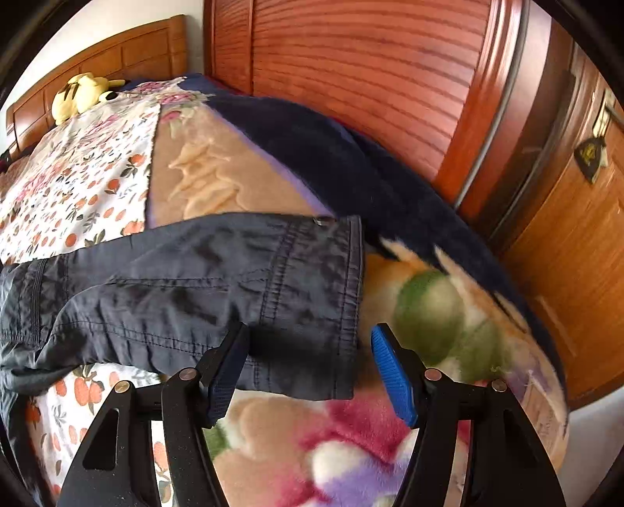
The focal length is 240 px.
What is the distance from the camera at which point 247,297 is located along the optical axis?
0.392ft

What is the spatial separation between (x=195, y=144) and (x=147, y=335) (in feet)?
0.81

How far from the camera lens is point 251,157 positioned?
0.24 meters

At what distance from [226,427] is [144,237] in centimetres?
14.5

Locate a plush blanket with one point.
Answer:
(429, 312)

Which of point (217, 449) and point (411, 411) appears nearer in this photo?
point (411, 411)

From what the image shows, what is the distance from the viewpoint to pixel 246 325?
0.374ft

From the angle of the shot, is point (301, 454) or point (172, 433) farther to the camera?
point (301, 454)

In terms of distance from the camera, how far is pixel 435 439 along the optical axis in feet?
0.15

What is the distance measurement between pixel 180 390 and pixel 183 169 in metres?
0.24

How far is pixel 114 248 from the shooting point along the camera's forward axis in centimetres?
15.5

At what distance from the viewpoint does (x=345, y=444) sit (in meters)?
0.11

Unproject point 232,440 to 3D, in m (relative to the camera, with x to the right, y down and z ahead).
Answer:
(-0.040, 0.087, 0.100)

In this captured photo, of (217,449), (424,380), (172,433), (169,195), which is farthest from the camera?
(169,195)

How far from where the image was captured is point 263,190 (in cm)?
21.2

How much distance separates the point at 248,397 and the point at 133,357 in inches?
3.08

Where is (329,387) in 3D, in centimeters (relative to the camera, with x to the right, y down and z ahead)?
(0.9, 5.4, 10.6)

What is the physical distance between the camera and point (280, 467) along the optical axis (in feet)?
0.31
